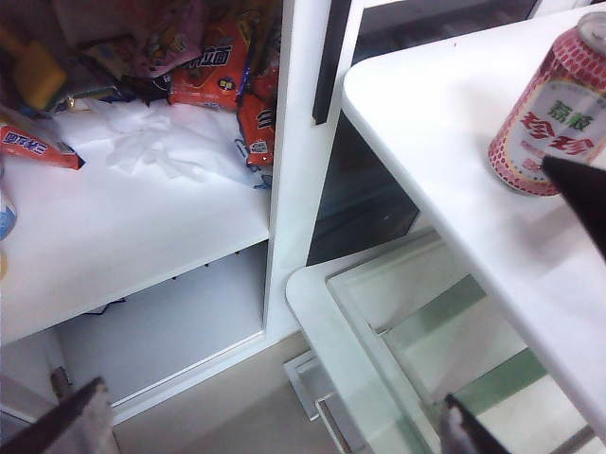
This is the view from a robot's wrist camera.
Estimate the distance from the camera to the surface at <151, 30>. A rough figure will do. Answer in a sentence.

From the lens, the surface at <151, 30> is about 765 millimetres away.

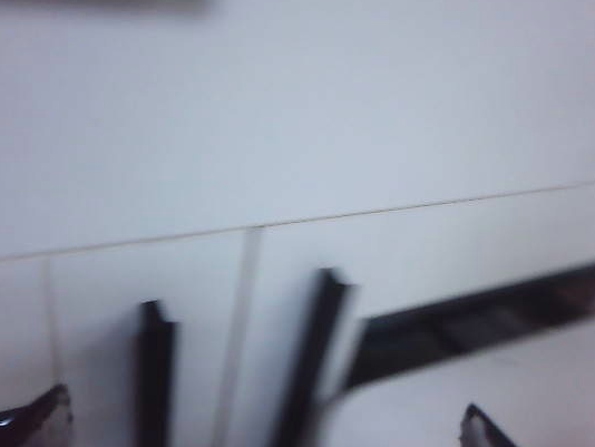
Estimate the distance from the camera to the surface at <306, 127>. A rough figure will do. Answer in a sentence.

From the lens, the surface at <306, 127> is about 175 millimetres away.

